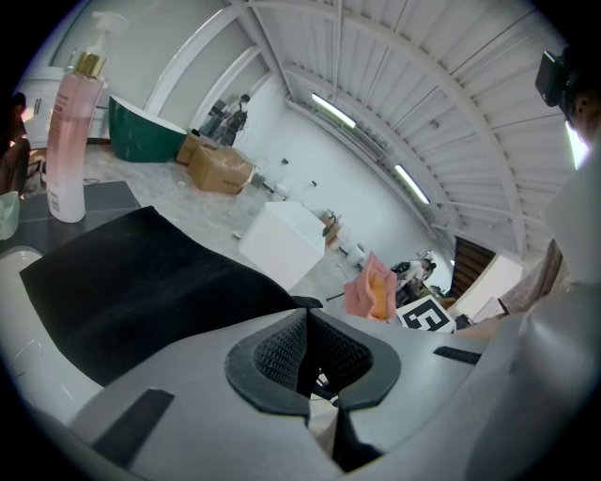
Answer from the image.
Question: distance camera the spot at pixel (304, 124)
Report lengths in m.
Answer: It's roughly 3.682 metres from the lens.

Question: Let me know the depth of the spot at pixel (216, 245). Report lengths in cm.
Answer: The camera is 124.7 centimetres from the spot at pixel (216, 245).

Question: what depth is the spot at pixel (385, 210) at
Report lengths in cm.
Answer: The depth is 412.5 centimetres.

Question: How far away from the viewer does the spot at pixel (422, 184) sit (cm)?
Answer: 283.8 centimetres.

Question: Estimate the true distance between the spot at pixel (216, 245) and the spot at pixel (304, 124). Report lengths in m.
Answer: ~4.410 metres

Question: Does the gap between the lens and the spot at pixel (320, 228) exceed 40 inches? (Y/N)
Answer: Y

